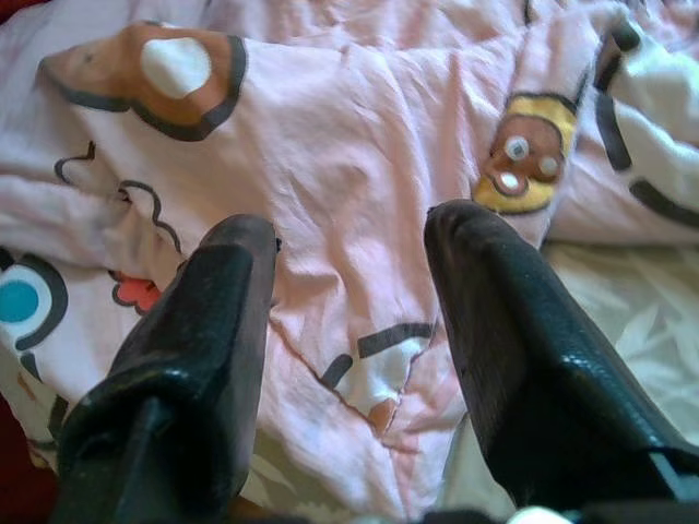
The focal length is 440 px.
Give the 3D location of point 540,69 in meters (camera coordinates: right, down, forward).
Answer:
(0.117, -0.115, 0.260)

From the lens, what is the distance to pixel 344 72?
25.4 cm

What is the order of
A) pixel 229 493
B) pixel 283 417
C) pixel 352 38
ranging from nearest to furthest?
pixel 229 493 < pixel 283 417 < pixel 352 38

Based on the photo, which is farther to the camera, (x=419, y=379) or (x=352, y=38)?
(x=352, y=38)

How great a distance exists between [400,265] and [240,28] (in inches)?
10.65

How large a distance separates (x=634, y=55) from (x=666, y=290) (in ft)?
0.47

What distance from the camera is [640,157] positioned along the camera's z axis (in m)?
0.25

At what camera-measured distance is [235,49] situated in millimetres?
253

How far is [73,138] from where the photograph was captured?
29.4cm

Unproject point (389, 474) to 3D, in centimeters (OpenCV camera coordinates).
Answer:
(2.5, 12.2, 24.8)

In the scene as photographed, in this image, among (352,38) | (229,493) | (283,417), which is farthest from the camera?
(352,38)

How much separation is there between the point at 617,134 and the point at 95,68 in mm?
321

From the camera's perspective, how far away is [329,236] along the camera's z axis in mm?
256

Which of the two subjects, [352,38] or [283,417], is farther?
[352,38]

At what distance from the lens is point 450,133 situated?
0.846 feet

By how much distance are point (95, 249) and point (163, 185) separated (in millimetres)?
75

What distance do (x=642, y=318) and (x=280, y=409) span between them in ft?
0.74

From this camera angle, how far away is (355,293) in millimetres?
252

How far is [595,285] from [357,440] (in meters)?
0.18

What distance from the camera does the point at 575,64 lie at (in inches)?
9.99

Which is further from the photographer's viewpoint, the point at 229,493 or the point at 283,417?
the point at 283,417

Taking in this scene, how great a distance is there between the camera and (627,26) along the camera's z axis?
0.861ft

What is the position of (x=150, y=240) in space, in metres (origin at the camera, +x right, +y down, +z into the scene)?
(-0.133, -0.013, 0.298)
